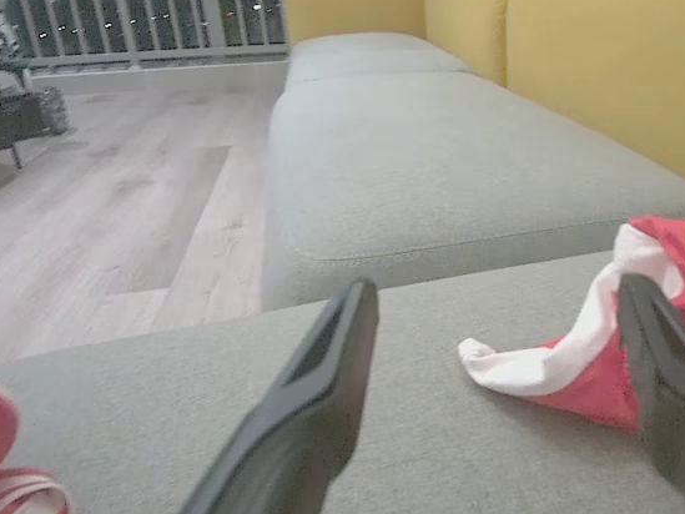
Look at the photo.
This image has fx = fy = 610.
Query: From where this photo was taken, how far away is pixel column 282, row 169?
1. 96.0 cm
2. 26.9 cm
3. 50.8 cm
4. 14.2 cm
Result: 1
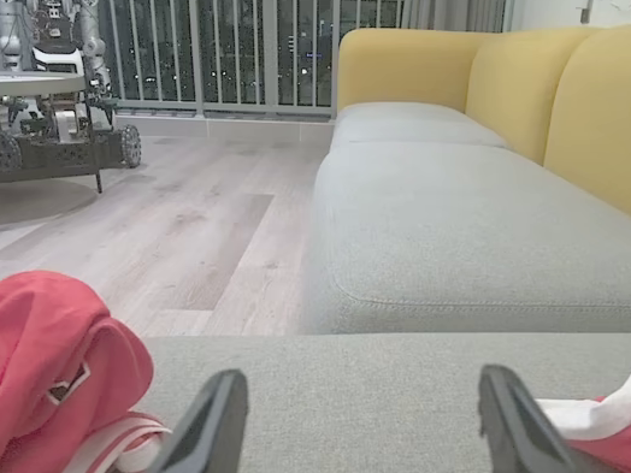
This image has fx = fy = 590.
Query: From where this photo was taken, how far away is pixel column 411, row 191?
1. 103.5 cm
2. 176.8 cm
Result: 1
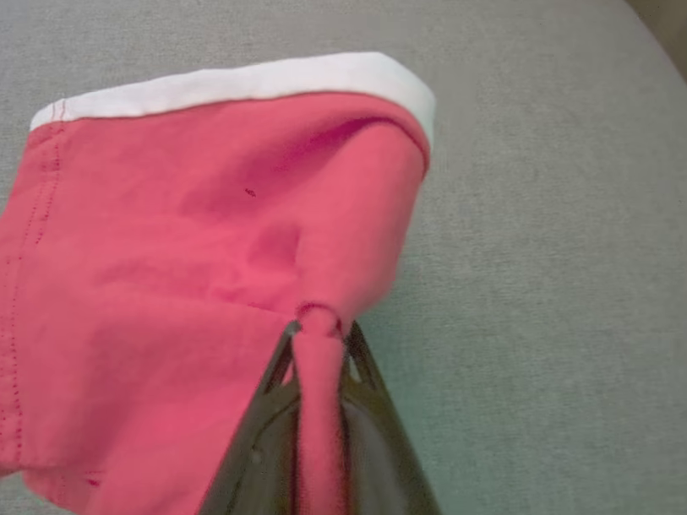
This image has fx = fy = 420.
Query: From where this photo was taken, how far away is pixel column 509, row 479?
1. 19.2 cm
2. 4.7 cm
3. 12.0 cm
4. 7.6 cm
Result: 1
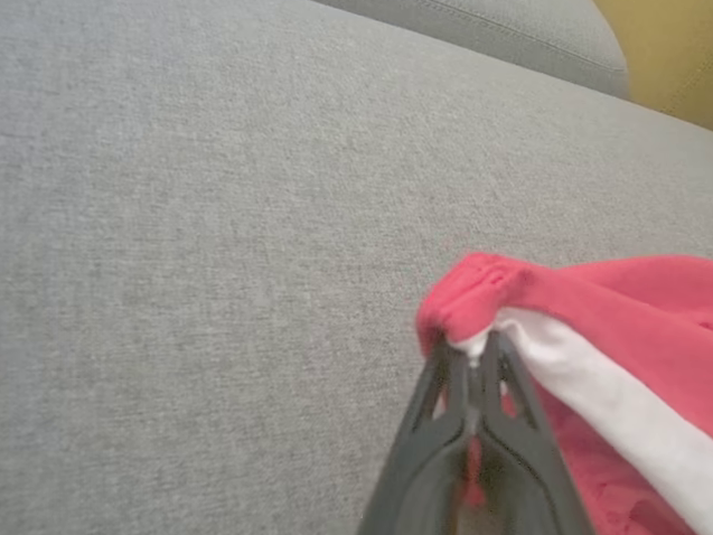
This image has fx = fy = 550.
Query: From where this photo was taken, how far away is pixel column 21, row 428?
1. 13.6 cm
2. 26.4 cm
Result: 1
